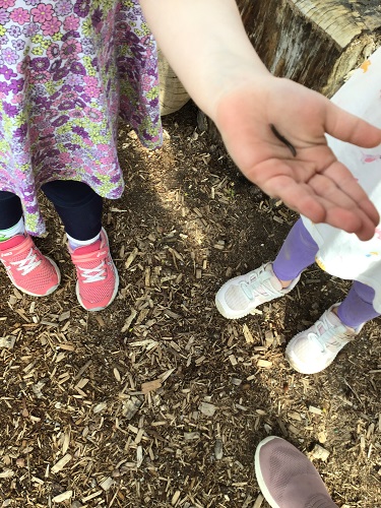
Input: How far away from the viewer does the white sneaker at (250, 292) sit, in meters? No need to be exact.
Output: Approximately 1.31 m
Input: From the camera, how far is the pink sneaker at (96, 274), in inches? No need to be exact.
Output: Approximately 50 in
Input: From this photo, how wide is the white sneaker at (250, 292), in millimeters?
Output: Approximately 63 mm
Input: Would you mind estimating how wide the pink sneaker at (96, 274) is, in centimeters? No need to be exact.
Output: Approximately 7 cm
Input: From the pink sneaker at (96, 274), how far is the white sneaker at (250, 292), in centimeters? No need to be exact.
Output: Approximately 28 cm
